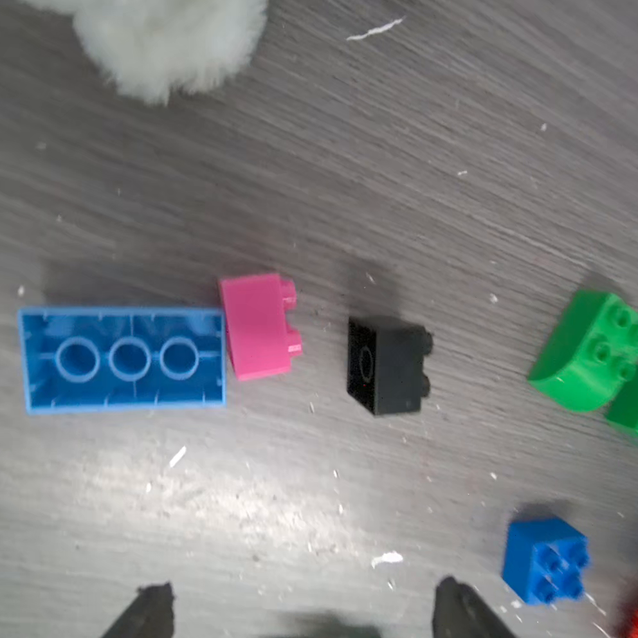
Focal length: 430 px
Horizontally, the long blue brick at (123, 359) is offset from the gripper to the left.
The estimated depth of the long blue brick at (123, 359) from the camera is 0.144 meters.
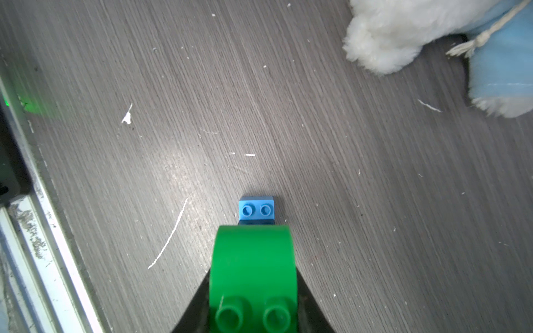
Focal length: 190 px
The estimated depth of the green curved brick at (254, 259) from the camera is 0.071 meters.
